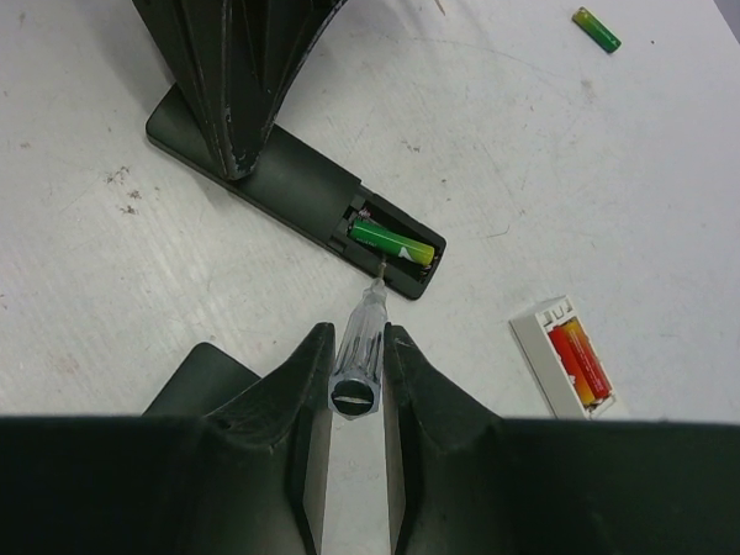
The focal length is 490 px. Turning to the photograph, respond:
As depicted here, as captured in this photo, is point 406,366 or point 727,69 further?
point 727,69

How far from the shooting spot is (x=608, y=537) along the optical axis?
30mm

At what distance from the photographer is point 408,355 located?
11.4 centimetres

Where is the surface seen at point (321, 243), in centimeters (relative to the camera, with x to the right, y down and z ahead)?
(-2.3, -1.6, 23.1)

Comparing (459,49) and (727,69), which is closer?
(459,49)

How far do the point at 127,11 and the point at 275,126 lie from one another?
8.8 cm

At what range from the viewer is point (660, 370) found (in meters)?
0.31

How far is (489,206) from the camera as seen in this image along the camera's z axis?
28.8 cm

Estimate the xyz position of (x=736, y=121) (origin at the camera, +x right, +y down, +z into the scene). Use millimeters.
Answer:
(335, -143, 441)

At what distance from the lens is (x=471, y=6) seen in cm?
32.9

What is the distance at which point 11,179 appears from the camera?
7.39 inches

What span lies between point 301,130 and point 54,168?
11.2 cm

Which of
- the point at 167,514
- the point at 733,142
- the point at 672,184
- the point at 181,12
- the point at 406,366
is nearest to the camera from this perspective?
the point at 167,514

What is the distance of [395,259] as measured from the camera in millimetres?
244

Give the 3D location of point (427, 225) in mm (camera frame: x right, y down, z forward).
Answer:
(31, -29, 266)

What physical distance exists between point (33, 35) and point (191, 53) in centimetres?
8.4

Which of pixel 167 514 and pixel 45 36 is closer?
pixel 167 514

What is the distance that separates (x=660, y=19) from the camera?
0.43 m

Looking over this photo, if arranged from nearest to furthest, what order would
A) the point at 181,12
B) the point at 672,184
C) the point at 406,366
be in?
the point at 406,366
the point at 181,12
the point at 672,184

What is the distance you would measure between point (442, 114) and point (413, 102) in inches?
0.77

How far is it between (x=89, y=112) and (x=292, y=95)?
9.6 centimetres

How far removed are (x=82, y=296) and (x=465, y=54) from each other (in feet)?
0.86

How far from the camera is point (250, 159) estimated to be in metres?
0.20
